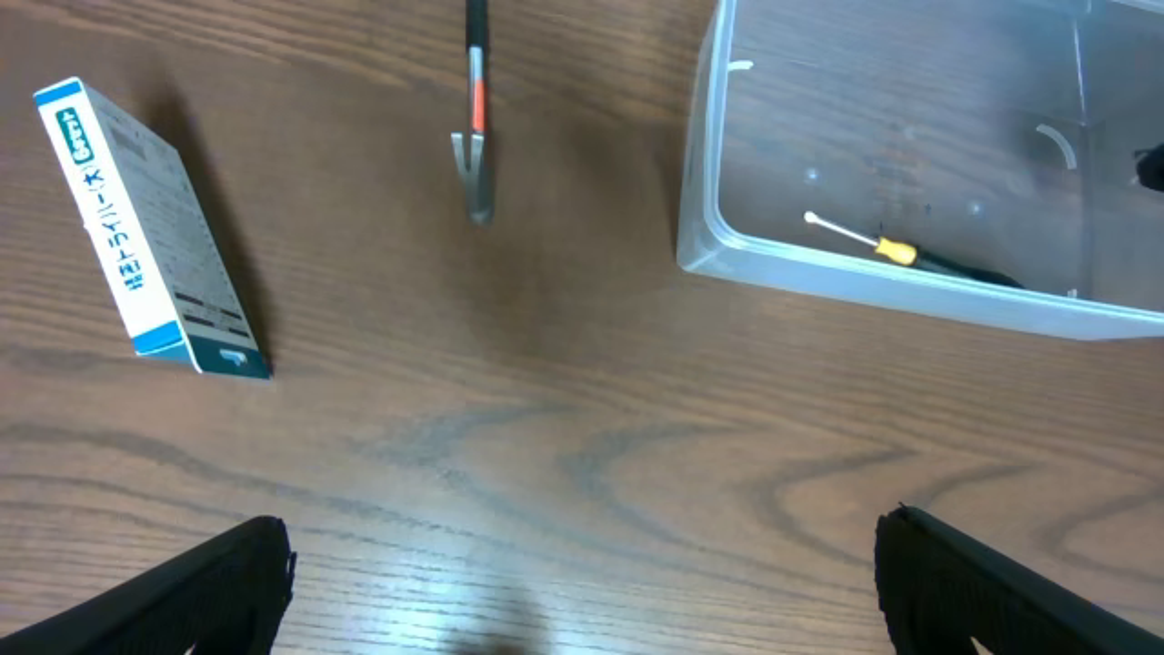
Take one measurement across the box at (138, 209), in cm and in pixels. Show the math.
Physical span: about 14.6 cm
Endpoints: (87, 86), (206, 372)
Span in the image = sqrt((206 - 87)^2 + (372 - 86)^2) = 310 px
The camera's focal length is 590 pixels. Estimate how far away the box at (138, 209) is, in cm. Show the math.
Depth = focal length * physical span / span in the image = 590 * 14.6 / 310 = 27.8 cm
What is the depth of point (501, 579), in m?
0.323
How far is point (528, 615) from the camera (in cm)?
32.2
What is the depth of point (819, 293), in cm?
36.7
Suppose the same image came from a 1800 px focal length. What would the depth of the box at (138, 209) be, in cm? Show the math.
Depth = focal length * physical span / span in the image = 1800 * 14.6 / 310 = 84.8 cm
